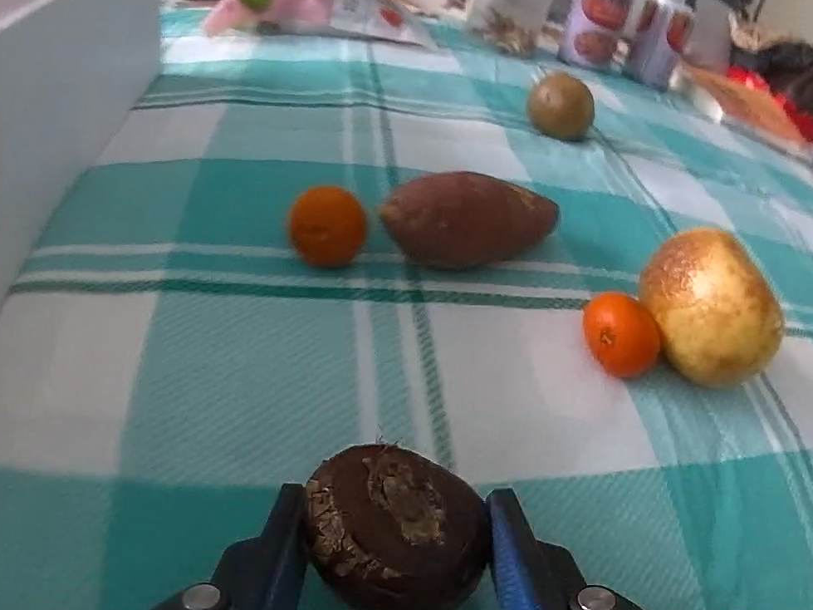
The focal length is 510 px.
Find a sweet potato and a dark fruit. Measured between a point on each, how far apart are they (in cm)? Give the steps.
Sweet potato: pixel (444, 218), depth ≈ 18.6 cm
Dark fruit: pixel (399, 533), depth ≈ 9.8 cm
Difference across the image ≈ 9.1 cm
Depth difference = 18.6 − 9.8 = 8.8 cm
Total distance = √(difference across the image² + depth difference²) = √(9.1² + 8.8²) = 12.7 cm
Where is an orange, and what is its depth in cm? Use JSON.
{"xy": [619, 327], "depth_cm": 17.7}
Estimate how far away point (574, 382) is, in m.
0.185
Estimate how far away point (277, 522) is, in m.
0.097
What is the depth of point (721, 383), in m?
0.177
